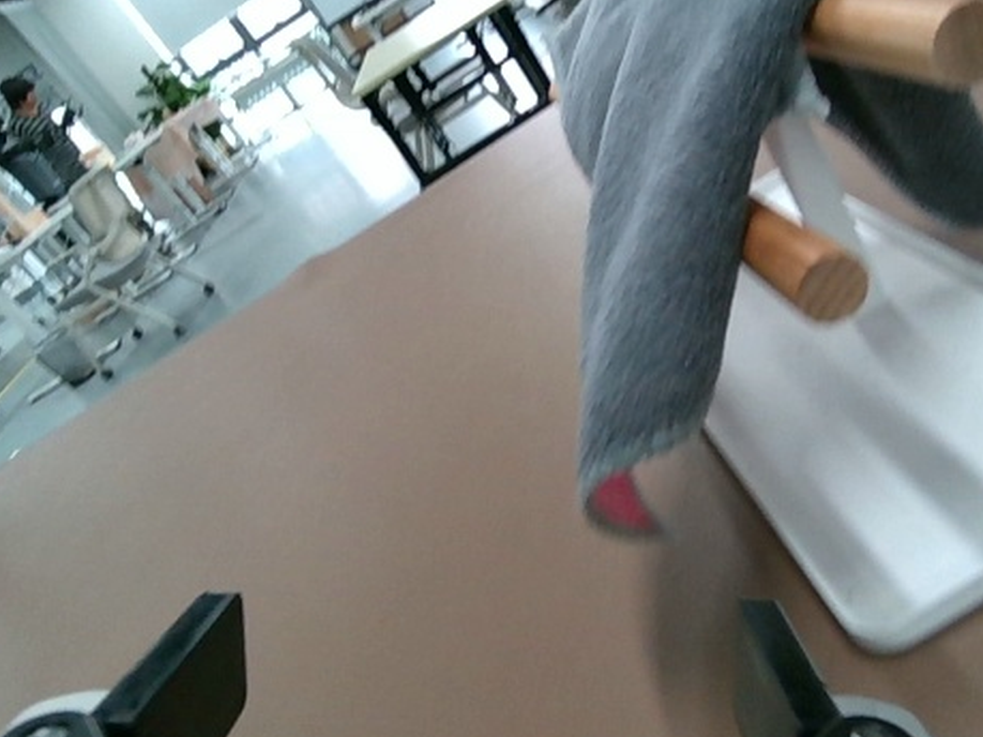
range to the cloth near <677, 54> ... 0.200m.
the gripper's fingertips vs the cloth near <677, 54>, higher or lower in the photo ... Lower.
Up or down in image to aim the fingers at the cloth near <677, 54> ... Up.
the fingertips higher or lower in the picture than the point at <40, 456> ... Lower.
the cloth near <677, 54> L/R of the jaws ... Right.
